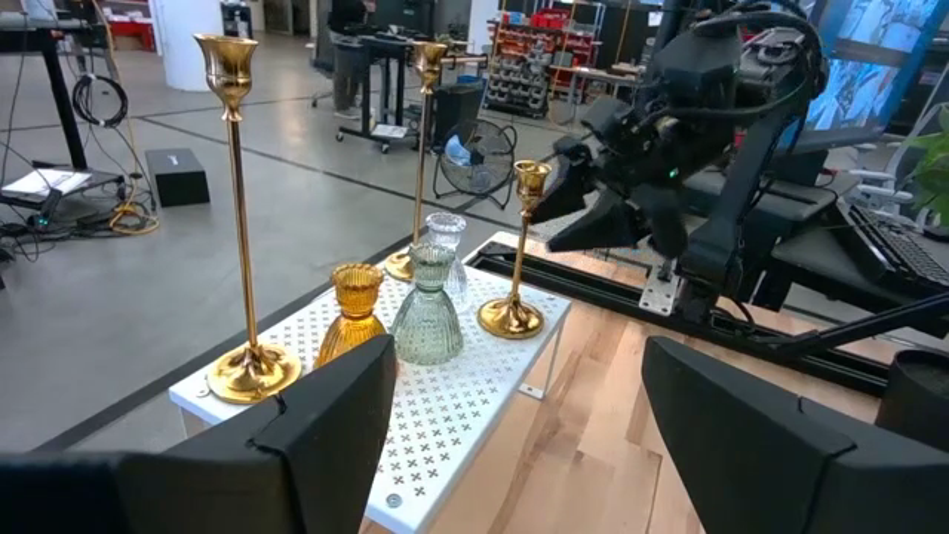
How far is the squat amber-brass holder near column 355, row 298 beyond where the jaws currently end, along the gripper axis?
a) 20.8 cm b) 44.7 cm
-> a
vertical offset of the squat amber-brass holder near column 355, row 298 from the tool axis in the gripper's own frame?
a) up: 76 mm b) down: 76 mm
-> b
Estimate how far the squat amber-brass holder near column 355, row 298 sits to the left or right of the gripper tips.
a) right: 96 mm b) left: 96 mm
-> b
